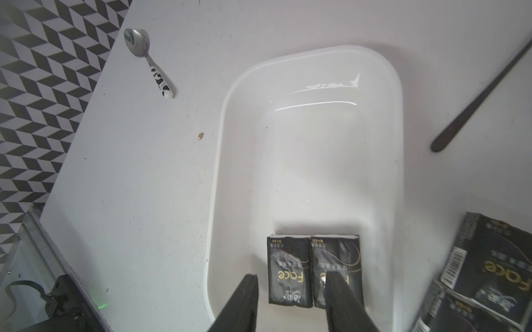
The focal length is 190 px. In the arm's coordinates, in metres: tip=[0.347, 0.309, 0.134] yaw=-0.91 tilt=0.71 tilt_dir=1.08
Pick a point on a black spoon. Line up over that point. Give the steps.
Black spoon: pixel (444, 139)
Going straight down, the gripper lands at: (310, 243)
Error right in the image ~ 0.126 m
Error up in the image ~ 0.095 m
Image right, in the arm's axes = (cos(yaw), sin(yaw)) = (cos(-0.91), sin(-0.91)) = (0.614, -0.790)
Image up, in the arm's axes = (-sin(yaw), cos(yaw)) = (0.790, 0.614)
Move = error right * image right + error up * image up = 0.126 * (0.614, -0.790) + 0.095 * (0.790, 0.614) = (0.152, -0.041) m
New position = tip + move = (0.347, 0.309) + (0.152, -0.041) = (0.499, 0.268) m
Distance to move = sqrt(0.152**2 + (-0.041)**2) = 0.157 m
Lined up to begin with (within 0.02 m)? 0.157 >= 0.02, so no
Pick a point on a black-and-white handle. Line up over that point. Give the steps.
Black-and-white handle: pixel (167, 92)
Going straight down, the gripper lands at: (310, 243)
Error right in the image ~ -0.234 m
Error up in the image ~ 0.205 m
Image right, in the arm's axes = (cos(yaw), sin(yaw)) = (cos(-0.91), sin(-0.91)) = (0.614, -0.790)
Image up, in the arm's axes = (-sin(yaw), cos(yaw)) = (0.790, 0.614)
Move = error right * image right + error up * image up = -0.234 * (0.614, -0.790) + 0.205 * (0.790, 0.614) = (0.018, 0.311) m
New position = tip + move = (0.347, 0.309) + (0.018, 0.311) = (0.365, 0.620) m
Distance to move = sqrt(0.018**2 + 0.311**2) = 0.312 m
Lined up to begin with (within 0.02 m)? 0.312 >= 0.02, so no
